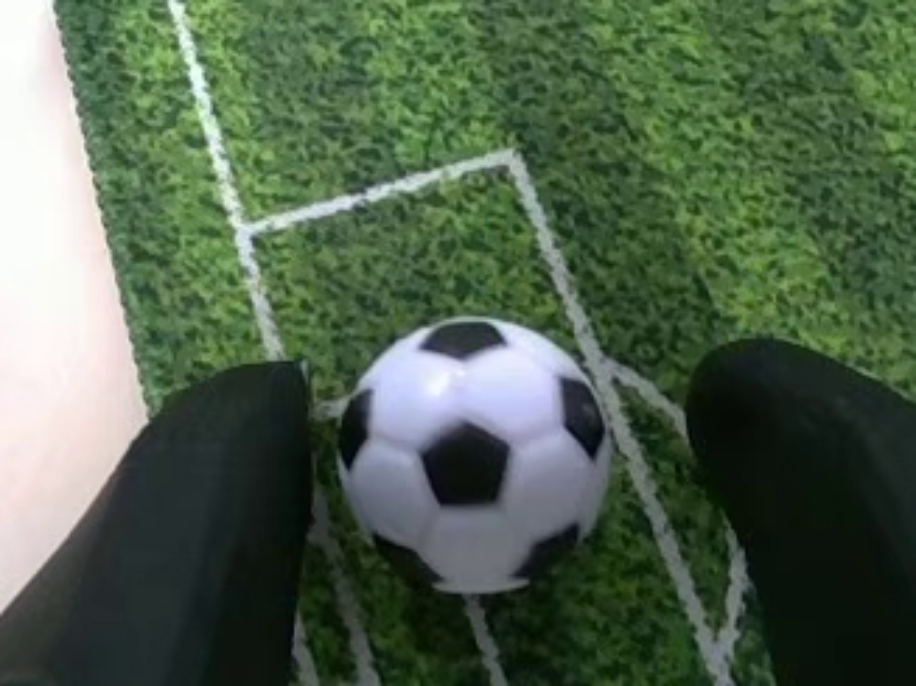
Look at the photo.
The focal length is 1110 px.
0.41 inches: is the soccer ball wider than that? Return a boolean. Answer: True
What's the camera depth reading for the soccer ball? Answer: 3 inches.
